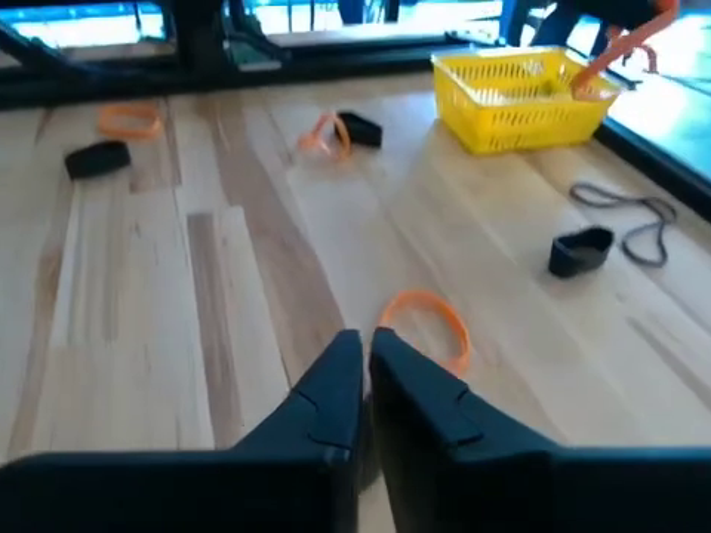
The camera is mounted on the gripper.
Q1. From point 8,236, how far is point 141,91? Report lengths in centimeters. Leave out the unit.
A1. 24.1

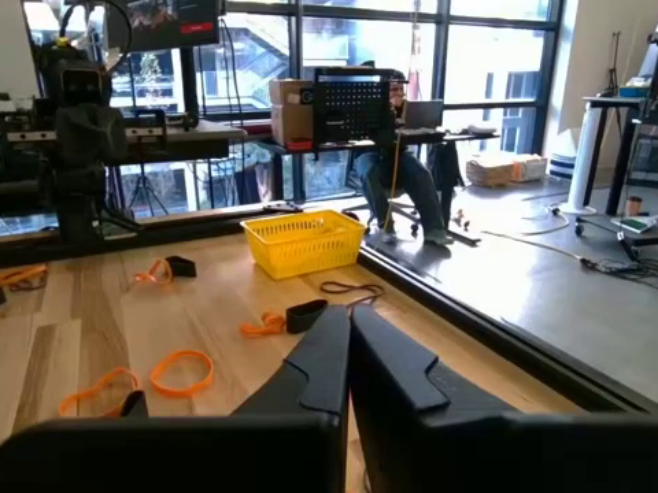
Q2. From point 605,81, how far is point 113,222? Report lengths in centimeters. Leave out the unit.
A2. 579.2

